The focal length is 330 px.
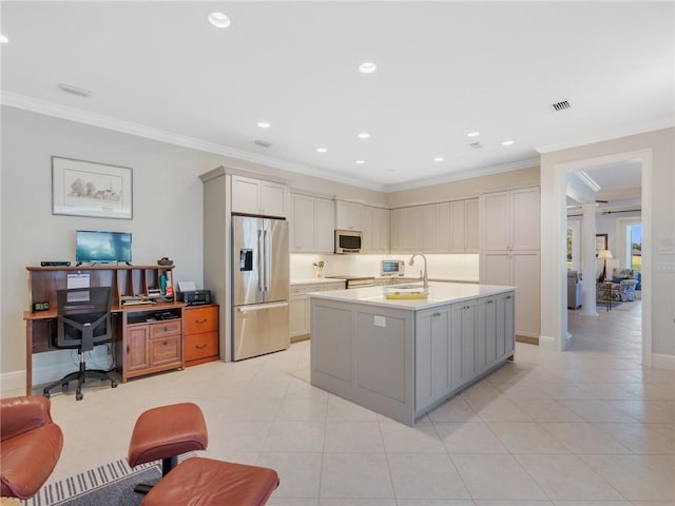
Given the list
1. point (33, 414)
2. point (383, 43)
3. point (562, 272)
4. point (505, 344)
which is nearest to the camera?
point (33, 414)

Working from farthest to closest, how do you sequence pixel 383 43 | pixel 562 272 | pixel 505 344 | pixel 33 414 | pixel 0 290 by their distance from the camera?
pixel 562 272, pixel 505 344, pixel 0 290, pixel 383 43, pixel 33 414

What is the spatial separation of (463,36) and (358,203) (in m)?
4.38

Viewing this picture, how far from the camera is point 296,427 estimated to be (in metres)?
2.65

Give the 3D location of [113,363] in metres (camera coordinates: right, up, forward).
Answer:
(-2.67, -1.31, 3.96)

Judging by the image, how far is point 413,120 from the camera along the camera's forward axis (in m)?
3.90

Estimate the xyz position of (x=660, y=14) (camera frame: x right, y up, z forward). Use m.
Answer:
(2.12, 1.56, 2.17)

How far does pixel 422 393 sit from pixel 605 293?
31.1 ft

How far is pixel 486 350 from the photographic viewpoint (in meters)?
3.65

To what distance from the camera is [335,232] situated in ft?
20.7

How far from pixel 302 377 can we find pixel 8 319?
9.91 ft

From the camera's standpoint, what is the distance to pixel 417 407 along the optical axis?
266 centimetres

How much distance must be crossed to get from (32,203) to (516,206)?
6.28 m

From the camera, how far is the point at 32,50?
8.45 feet

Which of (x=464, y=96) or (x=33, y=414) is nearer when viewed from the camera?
(x=33, y=414)

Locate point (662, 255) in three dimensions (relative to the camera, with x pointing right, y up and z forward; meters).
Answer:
(3.88, -0.03, 3.96)

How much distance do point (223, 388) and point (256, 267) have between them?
162 centimetres

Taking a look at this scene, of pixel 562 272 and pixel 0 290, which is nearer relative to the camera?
pixel 0 290

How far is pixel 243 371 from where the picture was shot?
13.0 ft

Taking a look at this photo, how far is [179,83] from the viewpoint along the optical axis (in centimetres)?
307

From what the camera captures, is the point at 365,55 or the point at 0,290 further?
the point at 0,290

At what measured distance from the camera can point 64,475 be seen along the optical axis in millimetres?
2078

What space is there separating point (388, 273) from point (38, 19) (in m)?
6.22
